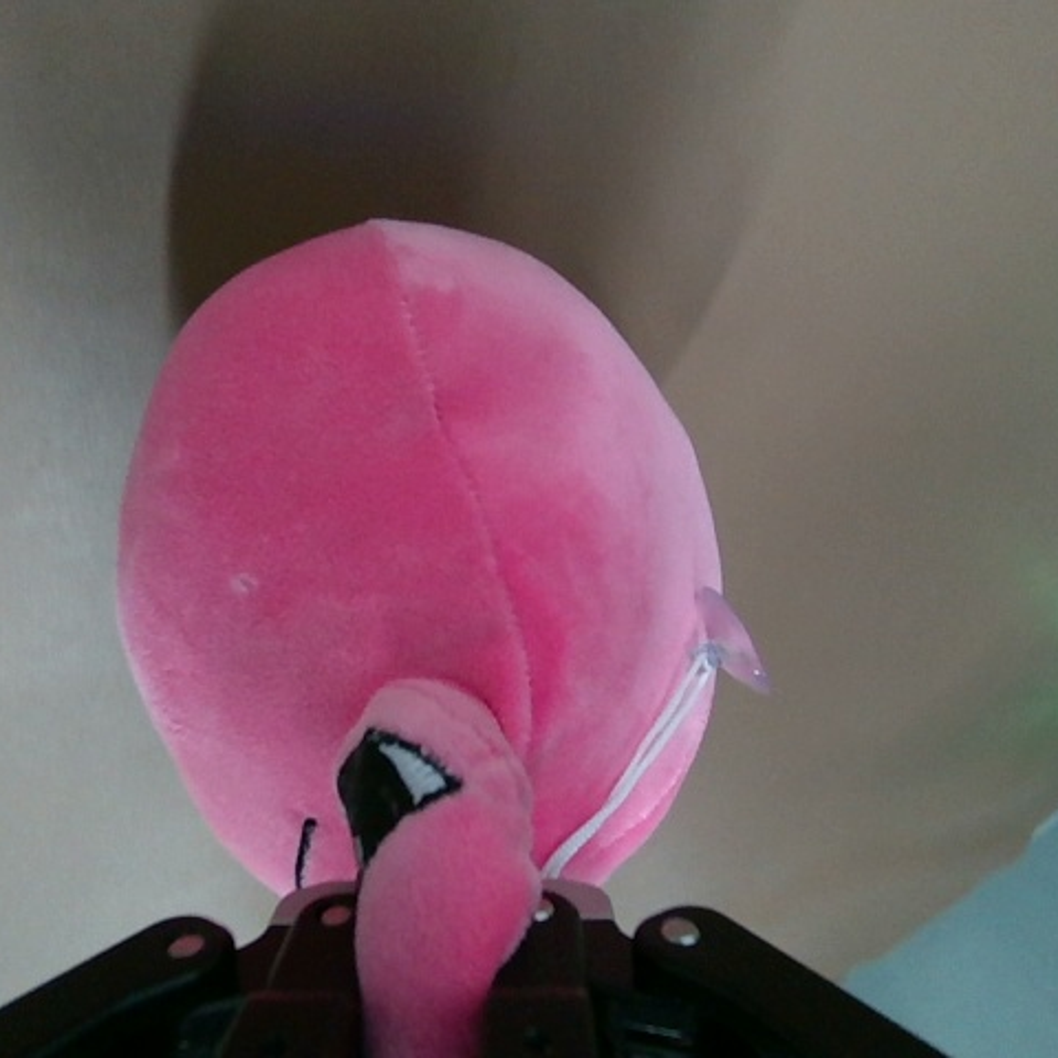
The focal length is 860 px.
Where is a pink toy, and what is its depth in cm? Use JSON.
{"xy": [424, 611], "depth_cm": 13.9}
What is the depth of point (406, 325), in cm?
15.0
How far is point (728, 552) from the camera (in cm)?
37.2
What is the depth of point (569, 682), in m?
0.140
